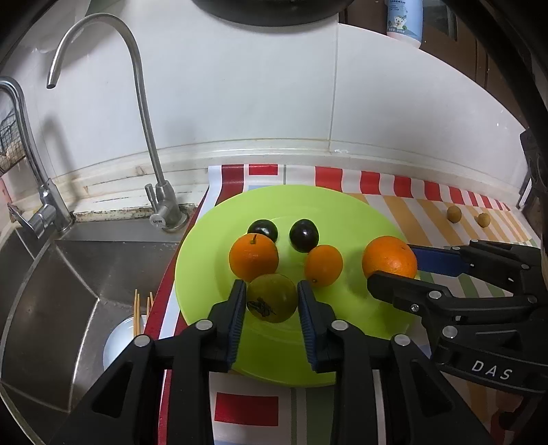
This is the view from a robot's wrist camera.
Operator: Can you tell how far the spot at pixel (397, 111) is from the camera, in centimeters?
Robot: Depth: 23.8 centimeters.
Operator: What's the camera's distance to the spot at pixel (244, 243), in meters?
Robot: Somewhere near 0.159 meters.
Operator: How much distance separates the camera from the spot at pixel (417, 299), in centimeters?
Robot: Maybe 8.4 centimeters.
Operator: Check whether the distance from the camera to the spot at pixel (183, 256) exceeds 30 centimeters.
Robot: No.
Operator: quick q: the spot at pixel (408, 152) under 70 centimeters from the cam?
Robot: Yes.
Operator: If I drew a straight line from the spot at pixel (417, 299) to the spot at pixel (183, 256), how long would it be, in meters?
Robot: roughly 0.176 meters
